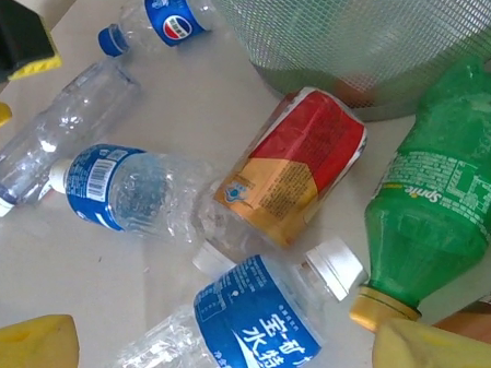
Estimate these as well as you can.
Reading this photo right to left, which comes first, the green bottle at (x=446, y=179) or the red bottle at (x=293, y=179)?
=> the green bottle
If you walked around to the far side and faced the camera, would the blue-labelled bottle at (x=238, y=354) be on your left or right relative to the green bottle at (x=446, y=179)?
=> right
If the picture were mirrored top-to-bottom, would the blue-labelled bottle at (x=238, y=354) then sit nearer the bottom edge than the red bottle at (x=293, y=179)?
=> no
